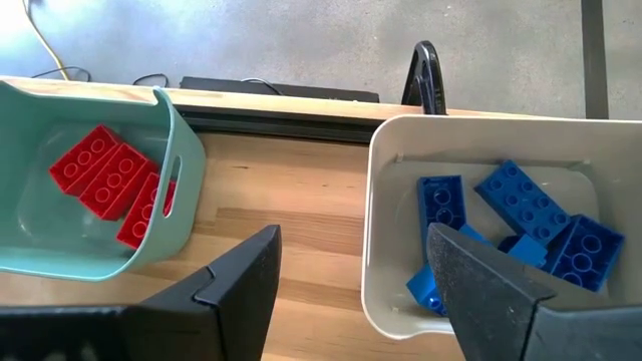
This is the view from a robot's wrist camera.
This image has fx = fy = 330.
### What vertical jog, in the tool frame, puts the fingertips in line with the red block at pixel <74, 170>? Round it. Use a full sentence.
In the gripper's own frame, the vertical correction needed to align with the red block at pixel <74, 170> is 4 cm down.

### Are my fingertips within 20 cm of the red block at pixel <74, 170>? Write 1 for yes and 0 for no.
0

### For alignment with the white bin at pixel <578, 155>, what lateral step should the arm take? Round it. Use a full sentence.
Measured sideways from the fingers, the position of the white bin at pixel <578, 155> is 18 cm right.

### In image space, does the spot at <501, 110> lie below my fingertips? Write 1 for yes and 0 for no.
0.

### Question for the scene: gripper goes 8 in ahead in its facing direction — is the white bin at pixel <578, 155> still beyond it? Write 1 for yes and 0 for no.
0

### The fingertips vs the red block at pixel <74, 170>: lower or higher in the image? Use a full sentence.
The fingertips are lower in the image.

